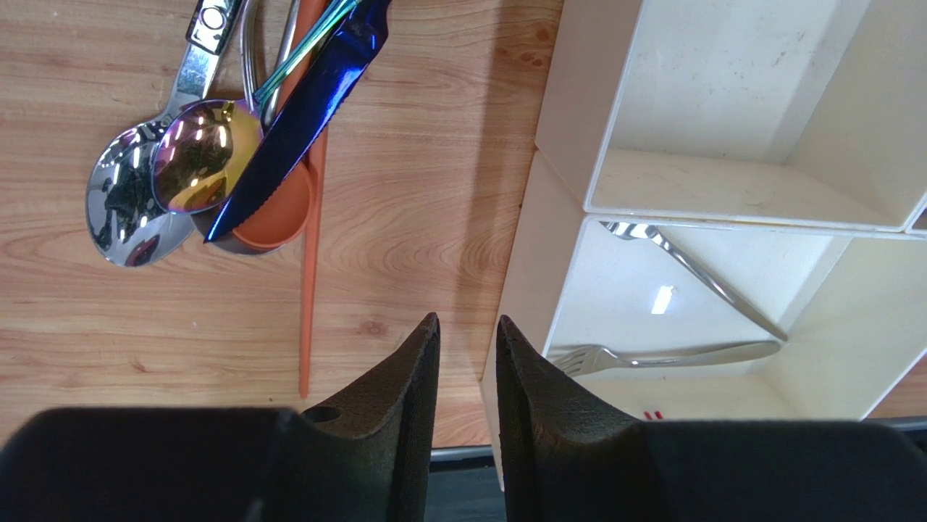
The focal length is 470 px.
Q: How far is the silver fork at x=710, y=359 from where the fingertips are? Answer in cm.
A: About 25.3 cm.
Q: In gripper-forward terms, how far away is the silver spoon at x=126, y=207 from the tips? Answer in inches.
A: About 2.2 in.
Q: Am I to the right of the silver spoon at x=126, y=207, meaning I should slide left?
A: Yes.
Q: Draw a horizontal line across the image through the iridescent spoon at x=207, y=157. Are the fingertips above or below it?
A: Below.
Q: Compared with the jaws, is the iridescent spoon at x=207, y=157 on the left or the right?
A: Left.
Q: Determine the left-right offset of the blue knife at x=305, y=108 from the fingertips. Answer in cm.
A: Left by 6.6 cm.
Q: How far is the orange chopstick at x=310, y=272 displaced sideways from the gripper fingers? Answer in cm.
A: Left by 8.3 cm.
